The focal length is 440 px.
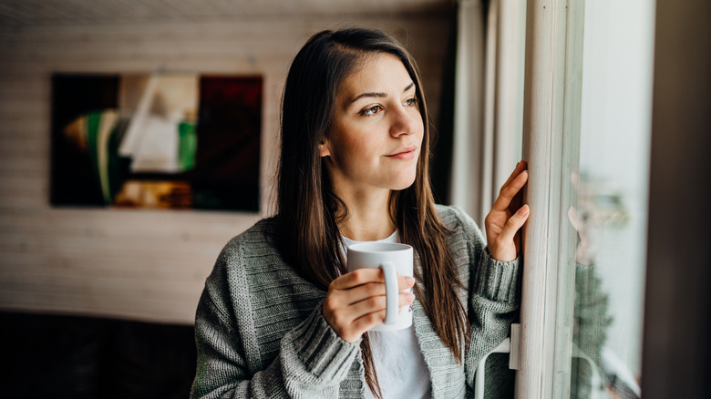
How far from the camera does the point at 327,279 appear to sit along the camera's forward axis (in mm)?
935

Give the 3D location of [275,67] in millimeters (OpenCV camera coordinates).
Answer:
(-564, -932, 3092)

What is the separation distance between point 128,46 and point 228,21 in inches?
31.4

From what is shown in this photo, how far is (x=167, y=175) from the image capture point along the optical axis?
3158 mm

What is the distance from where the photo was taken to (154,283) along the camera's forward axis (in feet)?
10.7

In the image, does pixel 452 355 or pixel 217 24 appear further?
pixel 217 24

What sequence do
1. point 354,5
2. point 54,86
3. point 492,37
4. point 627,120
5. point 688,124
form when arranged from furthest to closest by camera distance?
point 54,86 → point 354,5 → point 492,37 → point 627,120 → point 688,124

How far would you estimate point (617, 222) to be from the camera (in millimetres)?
506

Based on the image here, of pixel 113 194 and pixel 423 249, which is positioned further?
pixel 113 194

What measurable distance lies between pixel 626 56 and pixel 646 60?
0.08m

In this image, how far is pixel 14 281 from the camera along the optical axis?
11.3 ft

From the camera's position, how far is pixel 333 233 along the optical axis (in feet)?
3.29

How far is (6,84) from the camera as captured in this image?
337 cm

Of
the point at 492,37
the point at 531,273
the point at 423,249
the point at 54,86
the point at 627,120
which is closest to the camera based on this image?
the point at 627,120

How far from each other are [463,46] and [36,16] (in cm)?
307

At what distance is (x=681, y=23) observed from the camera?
33 cm

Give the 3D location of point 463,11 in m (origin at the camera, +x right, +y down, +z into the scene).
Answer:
(0.50, -0.87, 2.02)

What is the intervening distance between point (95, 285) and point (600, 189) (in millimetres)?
3669

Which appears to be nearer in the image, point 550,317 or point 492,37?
point 550,317

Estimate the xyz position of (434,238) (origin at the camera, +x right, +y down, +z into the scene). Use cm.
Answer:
(18, 9, 101)

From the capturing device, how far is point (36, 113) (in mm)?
3348

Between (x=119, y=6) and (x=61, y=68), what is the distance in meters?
0.82

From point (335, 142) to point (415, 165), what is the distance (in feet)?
0.59
